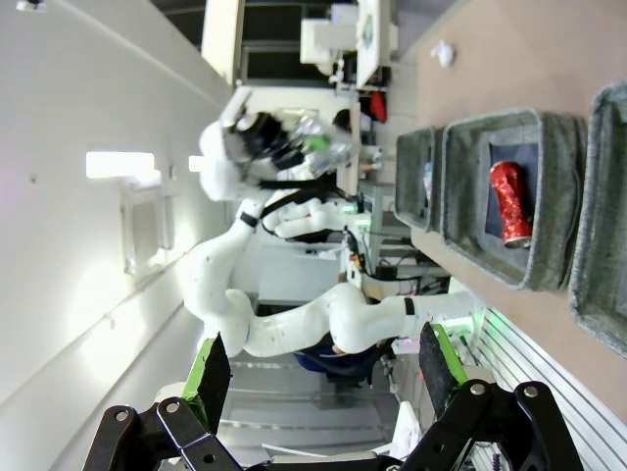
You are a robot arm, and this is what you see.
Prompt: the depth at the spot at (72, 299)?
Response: ~181 cm

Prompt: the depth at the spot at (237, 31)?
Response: ~525 cm

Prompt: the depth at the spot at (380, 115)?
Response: ~525 cm

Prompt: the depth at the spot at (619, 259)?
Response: ~26 cm

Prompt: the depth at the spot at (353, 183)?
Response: ~238 cm

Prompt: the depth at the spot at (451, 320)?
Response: ~89 cm

